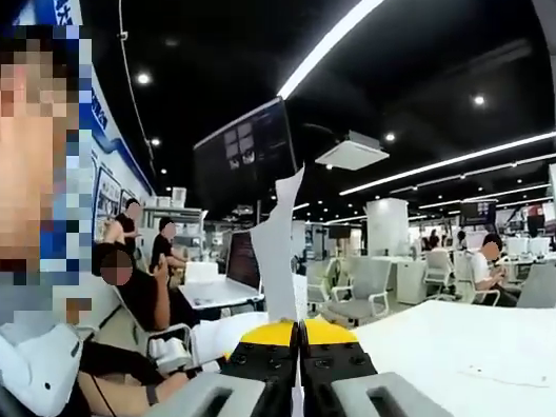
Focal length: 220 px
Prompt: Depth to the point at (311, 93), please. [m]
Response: approximately 2.482 m

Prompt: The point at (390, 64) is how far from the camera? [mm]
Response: approximately 1789 mm

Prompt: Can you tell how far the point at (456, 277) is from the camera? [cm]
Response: approximately 275.5 cm

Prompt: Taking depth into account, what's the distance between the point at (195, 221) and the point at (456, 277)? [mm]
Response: approximately 5288 mm

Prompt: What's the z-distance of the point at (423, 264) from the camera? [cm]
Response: approximately 295.8 cm

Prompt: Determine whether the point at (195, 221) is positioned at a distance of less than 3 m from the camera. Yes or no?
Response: no

